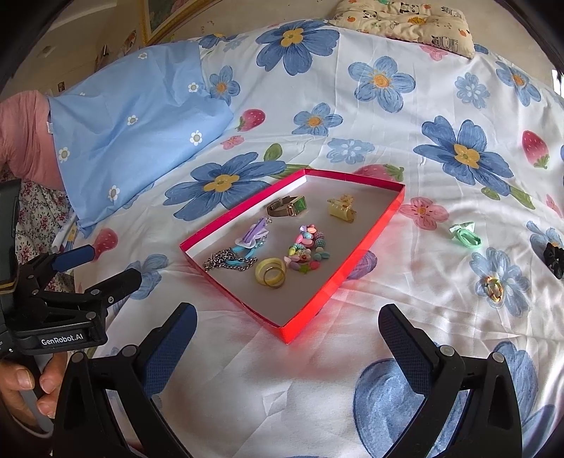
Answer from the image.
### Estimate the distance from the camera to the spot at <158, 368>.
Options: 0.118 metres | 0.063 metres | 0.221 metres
0.063 metres

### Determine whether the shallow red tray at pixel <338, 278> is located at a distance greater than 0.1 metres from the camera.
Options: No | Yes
Yes

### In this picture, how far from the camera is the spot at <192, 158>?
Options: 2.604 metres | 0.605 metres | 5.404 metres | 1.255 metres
0.605 metres

